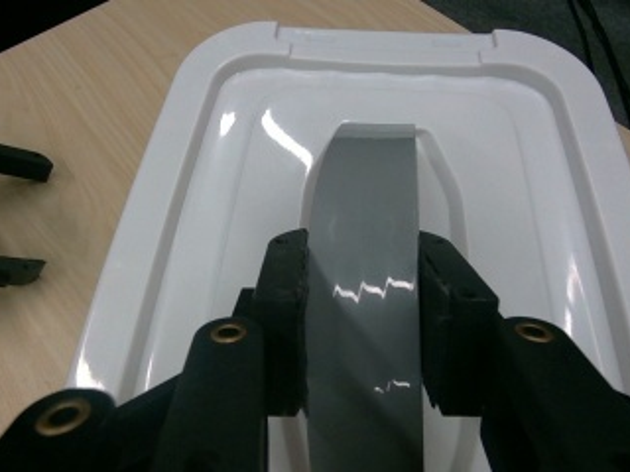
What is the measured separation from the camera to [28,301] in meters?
0.274

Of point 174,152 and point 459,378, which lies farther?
point 174,152

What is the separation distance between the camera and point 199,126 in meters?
0.164

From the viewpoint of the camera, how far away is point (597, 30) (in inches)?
50.84

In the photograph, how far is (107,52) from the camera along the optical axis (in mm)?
383

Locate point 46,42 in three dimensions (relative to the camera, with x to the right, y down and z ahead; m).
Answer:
(-0.247, -0.179, 0.393)

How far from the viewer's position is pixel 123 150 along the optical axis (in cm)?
32.9

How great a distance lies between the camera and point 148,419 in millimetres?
62

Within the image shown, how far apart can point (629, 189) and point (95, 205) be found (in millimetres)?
310

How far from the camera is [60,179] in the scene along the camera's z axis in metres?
0.318

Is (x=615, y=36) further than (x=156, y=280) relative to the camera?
Yes

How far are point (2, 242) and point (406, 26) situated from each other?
1.207 ft

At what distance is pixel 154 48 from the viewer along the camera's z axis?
0.383 m

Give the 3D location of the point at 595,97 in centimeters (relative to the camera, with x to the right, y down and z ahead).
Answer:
(11.0, -5.5, 16.6)

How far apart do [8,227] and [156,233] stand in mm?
231

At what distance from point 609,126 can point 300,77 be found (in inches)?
4.75

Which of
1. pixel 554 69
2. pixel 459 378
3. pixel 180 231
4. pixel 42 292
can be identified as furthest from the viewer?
pixel 42 292

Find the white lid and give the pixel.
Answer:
[540,197]
